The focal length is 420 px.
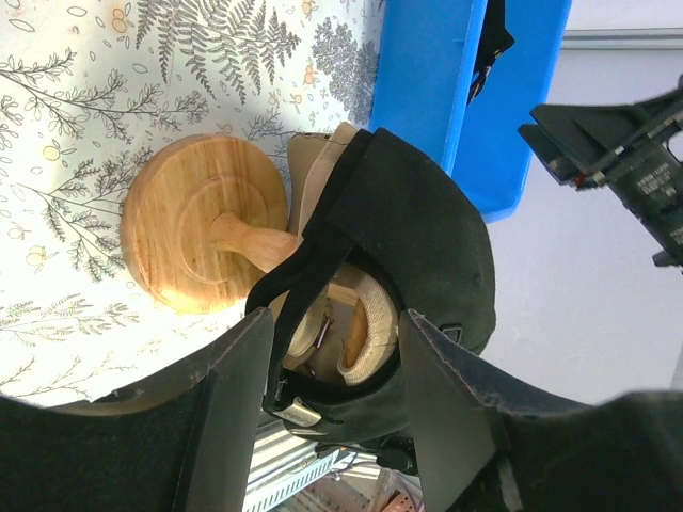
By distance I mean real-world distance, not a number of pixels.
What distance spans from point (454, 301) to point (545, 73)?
54.9cm

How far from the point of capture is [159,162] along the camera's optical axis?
298 millimetres

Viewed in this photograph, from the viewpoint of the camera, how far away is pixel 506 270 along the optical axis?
87.6cm

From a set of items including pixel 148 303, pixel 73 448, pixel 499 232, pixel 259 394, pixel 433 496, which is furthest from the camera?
pixel 499 232

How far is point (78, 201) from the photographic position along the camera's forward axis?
10.93 inches

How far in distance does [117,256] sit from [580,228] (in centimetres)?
80.2

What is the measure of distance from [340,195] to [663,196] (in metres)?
0.357

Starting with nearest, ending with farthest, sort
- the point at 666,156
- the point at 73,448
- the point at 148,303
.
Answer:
the point at 73,448
the point at 148,303
the point at 666,156

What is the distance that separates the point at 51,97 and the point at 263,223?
180mm

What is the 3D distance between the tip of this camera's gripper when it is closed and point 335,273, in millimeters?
54

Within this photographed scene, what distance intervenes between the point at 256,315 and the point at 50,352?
24.7 cm

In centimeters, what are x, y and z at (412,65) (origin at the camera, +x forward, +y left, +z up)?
(44.3, -7.3, 21.1)

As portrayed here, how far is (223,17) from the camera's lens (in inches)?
12.61

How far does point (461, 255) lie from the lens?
21.1 centimetres

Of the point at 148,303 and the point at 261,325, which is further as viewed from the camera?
the point at 148,303

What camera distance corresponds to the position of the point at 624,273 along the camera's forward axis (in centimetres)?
76.1

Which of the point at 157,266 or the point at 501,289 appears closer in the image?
the point at 157,266

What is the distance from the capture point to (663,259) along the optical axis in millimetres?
422

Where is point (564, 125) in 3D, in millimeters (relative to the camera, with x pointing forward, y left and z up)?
(382, -204, 127)

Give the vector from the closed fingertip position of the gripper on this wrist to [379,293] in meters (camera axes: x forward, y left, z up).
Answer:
(0.046, -0.020, 0.004)

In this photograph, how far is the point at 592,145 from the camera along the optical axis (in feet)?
1.227

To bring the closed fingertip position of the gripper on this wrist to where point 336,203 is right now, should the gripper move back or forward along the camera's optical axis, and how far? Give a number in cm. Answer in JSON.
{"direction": "forward", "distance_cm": 4.9}

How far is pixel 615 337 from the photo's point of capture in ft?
2.523

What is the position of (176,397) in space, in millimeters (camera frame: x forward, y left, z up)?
(70, 28, -23)

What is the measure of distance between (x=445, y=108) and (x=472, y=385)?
1.275ft

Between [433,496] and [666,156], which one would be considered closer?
[433,496]

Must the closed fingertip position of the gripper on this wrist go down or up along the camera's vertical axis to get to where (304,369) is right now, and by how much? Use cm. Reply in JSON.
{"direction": "down", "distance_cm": 4.0}
